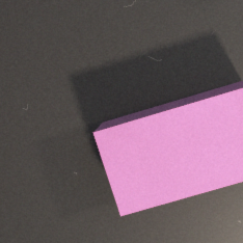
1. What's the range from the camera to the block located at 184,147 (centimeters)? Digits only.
20.2
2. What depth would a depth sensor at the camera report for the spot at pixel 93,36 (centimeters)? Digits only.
22.6
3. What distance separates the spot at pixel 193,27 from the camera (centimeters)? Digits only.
22.0
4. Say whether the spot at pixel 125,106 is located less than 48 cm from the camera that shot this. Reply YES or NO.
YES
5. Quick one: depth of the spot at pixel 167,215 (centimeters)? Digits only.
23.6
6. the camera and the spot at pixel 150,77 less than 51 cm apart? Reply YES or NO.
YES
